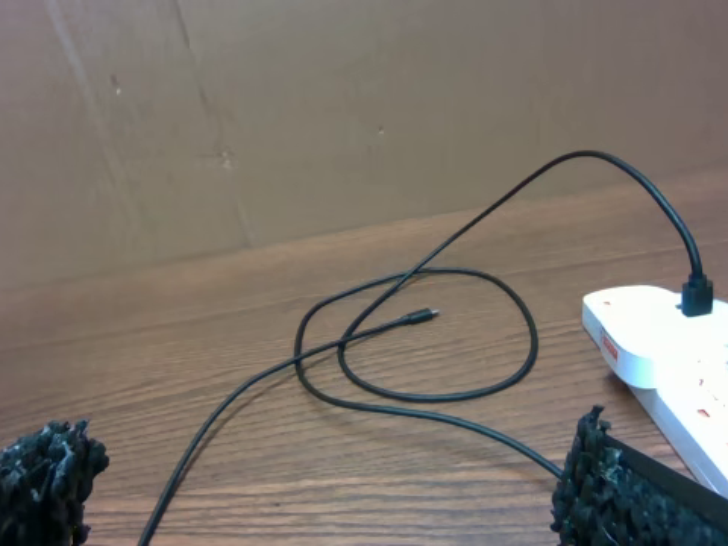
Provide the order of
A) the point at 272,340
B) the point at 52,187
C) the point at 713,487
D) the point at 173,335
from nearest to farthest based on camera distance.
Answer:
the point at 713,487
the point at 272,340
the point at 173,335
the point at 52,187

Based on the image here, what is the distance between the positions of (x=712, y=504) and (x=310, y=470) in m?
0.271

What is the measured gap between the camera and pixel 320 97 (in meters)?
0.557

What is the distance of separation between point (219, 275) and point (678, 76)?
0.556m

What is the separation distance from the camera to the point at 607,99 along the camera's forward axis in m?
0.559

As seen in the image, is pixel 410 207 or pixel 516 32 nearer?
pixel 516 32

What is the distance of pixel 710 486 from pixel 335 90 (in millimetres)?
478

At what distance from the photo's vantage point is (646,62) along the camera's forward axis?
21.35 inches

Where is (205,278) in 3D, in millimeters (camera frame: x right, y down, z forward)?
(-190, 6, 579)

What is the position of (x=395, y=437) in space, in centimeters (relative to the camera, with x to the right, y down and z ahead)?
(2.0, 10.6, 32.0)

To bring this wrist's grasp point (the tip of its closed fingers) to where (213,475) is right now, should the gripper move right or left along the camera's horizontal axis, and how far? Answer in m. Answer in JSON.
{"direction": "left", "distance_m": 0.092}

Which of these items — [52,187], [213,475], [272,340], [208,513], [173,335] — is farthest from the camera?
[52,187]

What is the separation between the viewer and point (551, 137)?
1.896 feet

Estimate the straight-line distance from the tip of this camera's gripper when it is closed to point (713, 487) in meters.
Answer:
0.244

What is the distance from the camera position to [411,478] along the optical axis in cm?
29.0

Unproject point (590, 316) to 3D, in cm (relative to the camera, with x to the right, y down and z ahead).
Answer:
(15.8, 3.0, 35.5)

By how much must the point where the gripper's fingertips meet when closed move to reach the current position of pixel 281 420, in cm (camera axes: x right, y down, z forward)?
(-5.3, 7.1, 25.5)

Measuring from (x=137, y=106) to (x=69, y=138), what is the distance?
3.97 inches

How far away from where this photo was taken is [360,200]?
61.3 centimetres

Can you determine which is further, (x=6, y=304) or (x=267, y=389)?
(x=6, y=304)

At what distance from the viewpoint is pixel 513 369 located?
0.355 metres

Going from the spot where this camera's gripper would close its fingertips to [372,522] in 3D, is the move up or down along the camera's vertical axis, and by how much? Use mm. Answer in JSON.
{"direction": "down", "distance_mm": 102}

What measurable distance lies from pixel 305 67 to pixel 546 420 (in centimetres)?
43.3

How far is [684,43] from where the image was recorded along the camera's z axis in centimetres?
53.4

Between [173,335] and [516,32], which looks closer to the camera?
[173,335]

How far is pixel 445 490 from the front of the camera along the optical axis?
280 mm

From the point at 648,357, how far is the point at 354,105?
404 mm
